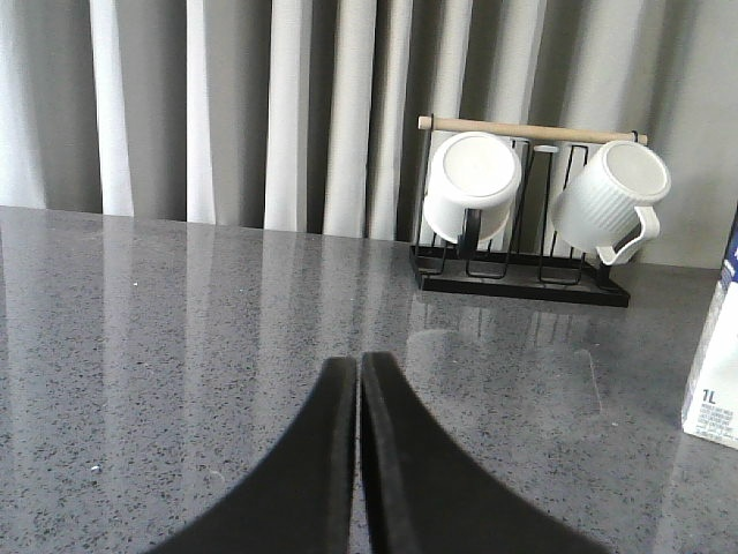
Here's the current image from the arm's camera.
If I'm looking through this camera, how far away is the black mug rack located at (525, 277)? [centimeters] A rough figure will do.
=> ~65 cm.
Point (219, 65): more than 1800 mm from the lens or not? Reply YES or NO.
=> NO.
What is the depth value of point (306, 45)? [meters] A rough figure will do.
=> ~0.72 m.
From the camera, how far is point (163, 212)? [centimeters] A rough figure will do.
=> ~81 cm.
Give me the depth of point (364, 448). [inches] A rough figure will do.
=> ~4 in.
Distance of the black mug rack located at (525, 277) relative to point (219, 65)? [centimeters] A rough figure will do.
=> ~46 cm.
